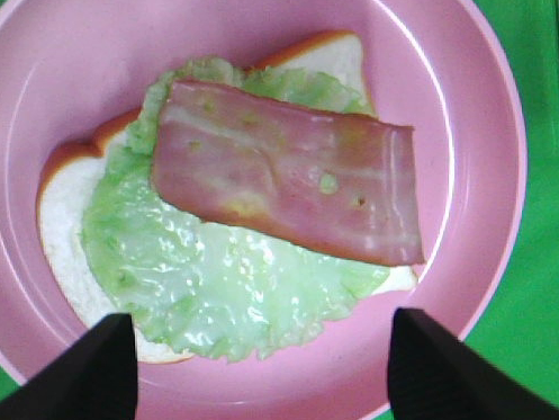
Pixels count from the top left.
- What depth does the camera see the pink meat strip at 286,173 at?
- ~17.4 cm
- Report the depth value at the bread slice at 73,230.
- ~19.4 cm
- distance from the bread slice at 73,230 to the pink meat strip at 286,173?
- ~7.9 cm
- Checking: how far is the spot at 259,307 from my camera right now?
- ~21.6 cm
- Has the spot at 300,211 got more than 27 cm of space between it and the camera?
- No
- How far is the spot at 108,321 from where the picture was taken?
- ~11.0 cm
